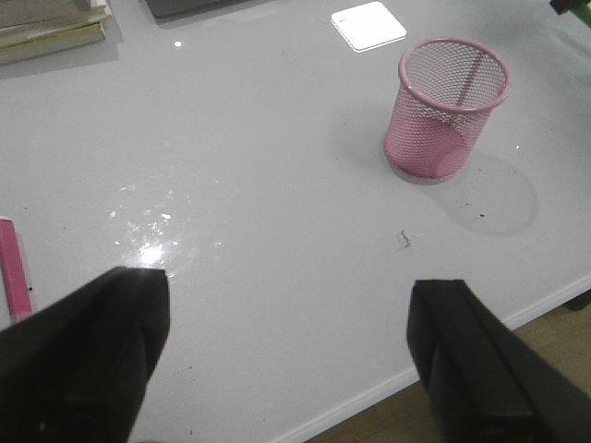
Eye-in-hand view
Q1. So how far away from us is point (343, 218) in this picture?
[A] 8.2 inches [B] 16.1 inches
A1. B

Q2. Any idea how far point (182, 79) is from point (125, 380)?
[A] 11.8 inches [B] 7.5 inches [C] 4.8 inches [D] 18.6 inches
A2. D

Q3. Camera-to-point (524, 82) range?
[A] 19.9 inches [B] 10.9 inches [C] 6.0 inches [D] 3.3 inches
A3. A

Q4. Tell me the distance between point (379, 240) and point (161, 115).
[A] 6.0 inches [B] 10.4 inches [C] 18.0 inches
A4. B

